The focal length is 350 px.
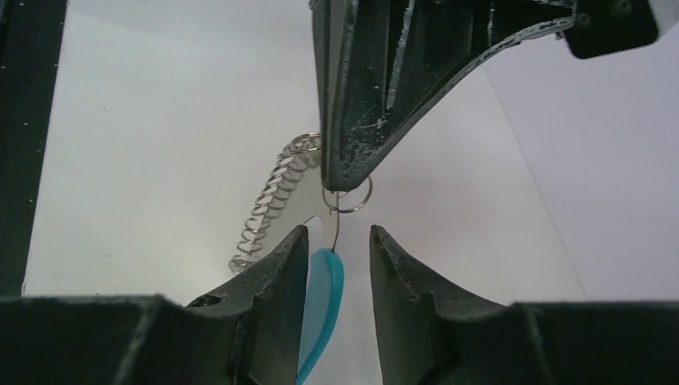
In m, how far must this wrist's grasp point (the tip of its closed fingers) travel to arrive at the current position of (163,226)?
0.17

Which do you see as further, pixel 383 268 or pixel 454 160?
pixel 454 160

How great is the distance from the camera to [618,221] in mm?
528

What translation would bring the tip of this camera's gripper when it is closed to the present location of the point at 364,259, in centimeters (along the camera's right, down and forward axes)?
(2.4, 5.0, 19.7)

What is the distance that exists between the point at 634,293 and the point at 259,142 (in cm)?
57.9

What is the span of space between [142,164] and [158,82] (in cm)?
8.5

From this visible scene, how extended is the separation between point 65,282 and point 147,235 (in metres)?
0.05

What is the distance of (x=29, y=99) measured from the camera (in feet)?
0.81

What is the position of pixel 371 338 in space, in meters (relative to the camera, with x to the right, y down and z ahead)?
(0.026, 0.133, 0.312)

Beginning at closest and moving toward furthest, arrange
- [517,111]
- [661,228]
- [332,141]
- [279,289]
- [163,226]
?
[279,289] < [332,141] < [163,226] < [661,228] < [517,111]

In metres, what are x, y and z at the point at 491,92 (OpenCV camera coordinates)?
(0.302, -0.203, 0.696)

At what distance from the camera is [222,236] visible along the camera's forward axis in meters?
0.28

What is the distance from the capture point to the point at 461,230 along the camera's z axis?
0.45 meters

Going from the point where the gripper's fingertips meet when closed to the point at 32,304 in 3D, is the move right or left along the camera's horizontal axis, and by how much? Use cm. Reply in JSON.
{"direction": "left", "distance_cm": 2.9}

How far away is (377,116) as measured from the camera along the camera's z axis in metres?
0.14

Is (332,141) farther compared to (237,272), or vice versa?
(237,272)

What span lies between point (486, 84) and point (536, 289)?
0.42 m

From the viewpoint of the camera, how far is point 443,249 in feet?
1.37

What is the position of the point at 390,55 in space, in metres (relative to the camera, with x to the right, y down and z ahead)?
(0.018, -0.051, 0.129)

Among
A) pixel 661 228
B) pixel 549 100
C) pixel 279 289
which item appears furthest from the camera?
pixel 549 100

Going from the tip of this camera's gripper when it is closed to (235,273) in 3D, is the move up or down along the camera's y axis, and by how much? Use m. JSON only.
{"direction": "down", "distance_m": 0.046}

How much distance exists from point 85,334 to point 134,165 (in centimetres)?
27.1

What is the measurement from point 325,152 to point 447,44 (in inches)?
2.54

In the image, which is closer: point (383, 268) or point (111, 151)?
point (383, 268)

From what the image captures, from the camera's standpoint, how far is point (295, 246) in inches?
4.59

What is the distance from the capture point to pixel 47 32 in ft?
0.90

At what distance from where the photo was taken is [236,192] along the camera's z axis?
0.30 meters
